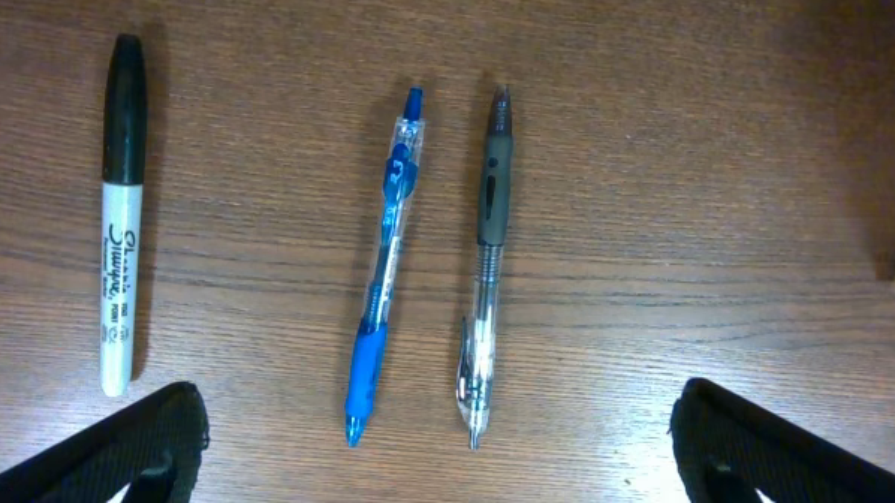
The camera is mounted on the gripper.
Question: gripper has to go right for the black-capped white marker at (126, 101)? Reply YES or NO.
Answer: NO.

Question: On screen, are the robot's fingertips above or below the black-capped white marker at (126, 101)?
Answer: Below.

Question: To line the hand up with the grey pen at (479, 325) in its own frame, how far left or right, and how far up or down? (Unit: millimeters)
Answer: 14 mm right and 43 mm down.

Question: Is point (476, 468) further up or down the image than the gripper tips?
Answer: Down.

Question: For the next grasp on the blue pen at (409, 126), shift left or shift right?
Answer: Left.

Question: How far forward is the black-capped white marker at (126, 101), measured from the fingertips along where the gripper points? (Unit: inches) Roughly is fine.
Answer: 4 in.

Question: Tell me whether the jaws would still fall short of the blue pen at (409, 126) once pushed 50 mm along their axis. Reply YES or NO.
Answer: YES.

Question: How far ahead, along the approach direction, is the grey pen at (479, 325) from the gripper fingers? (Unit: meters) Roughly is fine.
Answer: 0.08 m.

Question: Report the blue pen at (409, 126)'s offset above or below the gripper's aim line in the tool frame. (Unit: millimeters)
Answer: 31 mm up.

